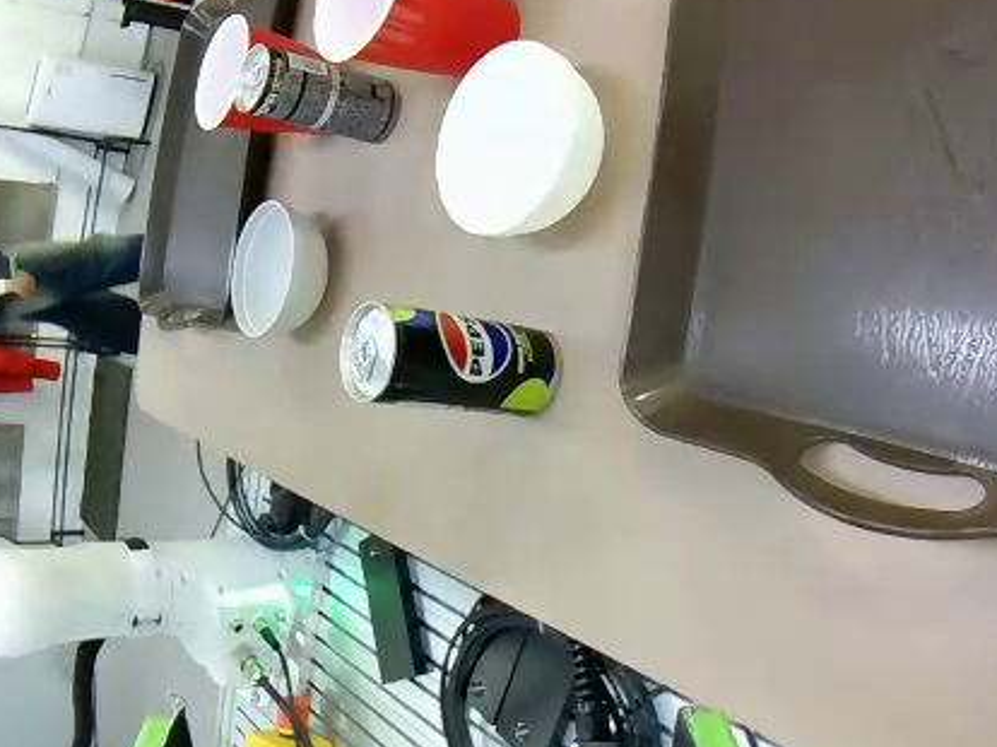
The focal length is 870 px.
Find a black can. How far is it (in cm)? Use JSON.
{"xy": [400, 355], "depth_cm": 42.7}
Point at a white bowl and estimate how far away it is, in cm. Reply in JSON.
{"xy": [278, 259], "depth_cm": 69.1}
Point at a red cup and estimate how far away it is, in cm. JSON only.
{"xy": [400, 6], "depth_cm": 44.8}
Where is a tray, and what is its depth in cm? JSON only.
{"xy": [909, 249], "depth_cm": 31.8}
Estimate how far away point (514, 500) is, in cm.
52.1
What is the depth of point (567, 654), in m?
0.659
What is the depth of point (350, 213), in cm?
67.2
